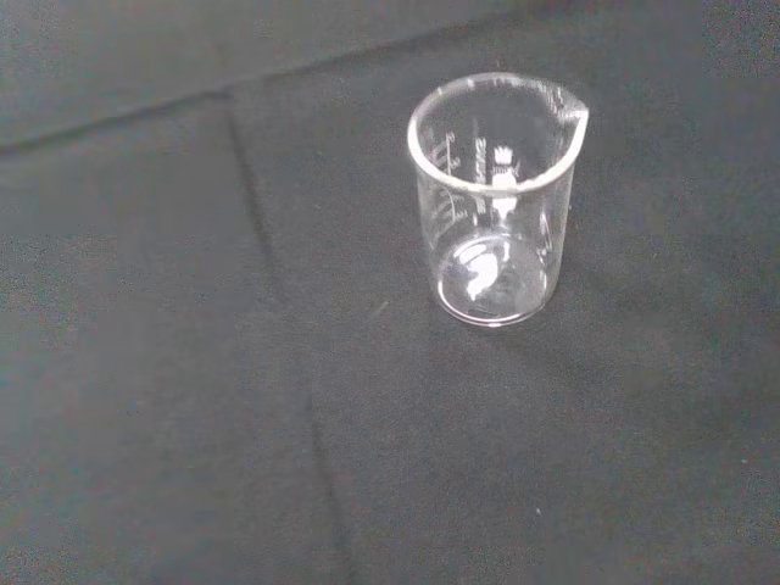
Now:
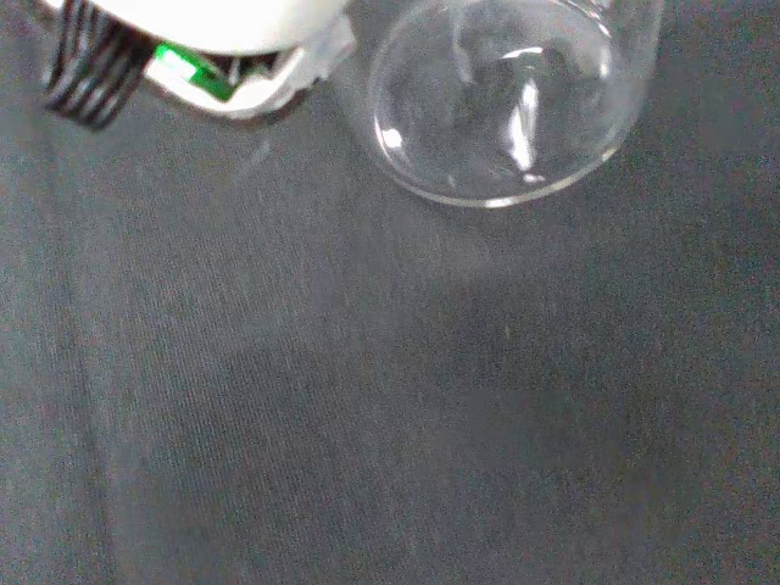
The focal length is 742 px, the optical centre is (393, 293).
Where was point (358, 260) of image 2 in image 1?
[429, 352]
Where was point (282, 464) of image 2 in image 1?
[395, 440]
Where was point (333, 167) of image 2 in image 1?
[418, 305]
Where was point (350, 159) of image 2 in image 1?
[426, 301]
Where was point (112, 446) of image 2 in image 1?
[321, 428]
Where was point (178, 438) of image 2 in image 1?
[350, 426]
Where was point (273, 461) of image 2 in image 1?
[391, 439]
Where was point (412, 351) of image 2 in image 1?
[453, 396]
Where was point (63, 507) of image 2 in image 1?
[301, 452]
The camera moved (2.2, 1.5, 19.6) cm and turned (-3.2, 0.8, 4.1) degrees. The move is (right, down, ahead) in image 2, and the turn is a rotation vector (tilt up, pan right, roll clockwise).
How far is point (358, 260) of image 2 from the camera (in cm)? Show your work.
Match in image 1: (429, 352)
Lens distortion: small
With the camera's turn undone = (429, 352) rotated by (3.2, -0.8, -4.1) degrees = (421, 308)
Parallax in x = 421 - 358 = 63 px
Pixels from centre = 421 - 393 = 28 px
Depth = (focal length · move right - pixels from centre · move ahead) / parallax = (742 · 2.2 - 28 · 19.6) / 63 = (1632.4 - 548.8) / 63 = 1083.6 / 63 = 17.2 cm
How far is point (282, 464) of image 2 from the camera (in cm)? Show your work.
Match in image 1: (395, 440)
Lens distortion: small
With the camera's turn undone = (395, 440) rotated by (3.2, -0.8, -4.1) degrees = (394, 397)
Parallax in x = 394 - 282 = 112 px
Pixels from centre = 394 - 393 = 1 px
Depth = (focal length · move right - pixels from centre · move ahead) / parallax = (742 · 2.2 - 1 · 19.6) / 112 = (1632.4 - 19.6) / 112 = 1612.8 / 112 = 14.4 cm
